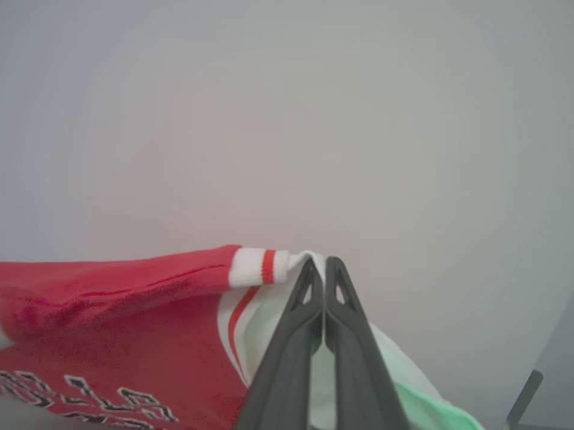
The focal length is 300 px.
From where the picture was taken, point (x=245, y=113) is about two hundred sixty-seven millimetres away.
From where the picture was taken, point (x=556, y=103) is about two hundred nineteen millimetres away.
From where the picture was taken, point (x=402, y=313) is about three hundred twenty-two millimetres away.
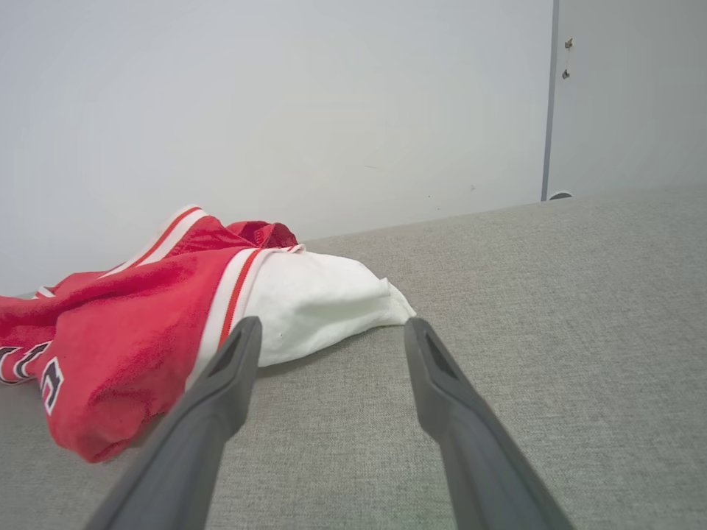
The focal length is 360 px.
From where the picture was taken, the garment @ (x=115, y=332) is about one hundred eighty-seven millimetres away.
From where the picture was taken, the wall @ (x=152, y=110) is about five hundred nine millimetres away.
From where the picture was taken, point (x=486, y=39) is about four hundred sixty-six millimetres away.
